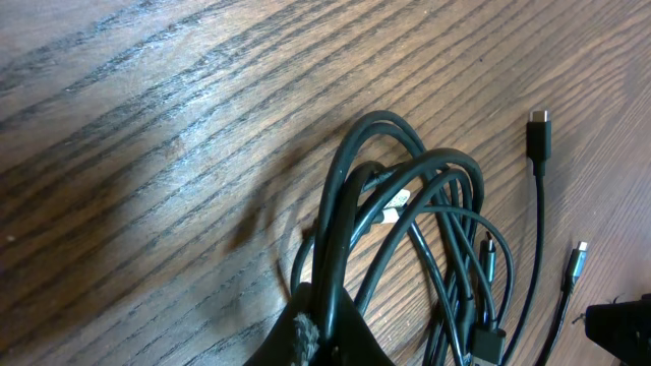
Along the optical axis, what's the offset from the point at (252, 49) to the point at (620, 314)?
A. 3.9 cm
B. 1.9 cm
A

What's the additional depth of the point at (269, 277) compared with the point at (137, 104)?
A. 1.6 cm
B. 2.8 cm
B

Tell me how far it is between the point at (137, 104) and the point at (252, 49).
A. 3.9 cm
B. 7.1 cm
A

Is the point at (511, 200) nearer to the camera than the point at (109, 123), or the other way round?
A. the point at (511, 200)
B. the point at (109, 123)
B

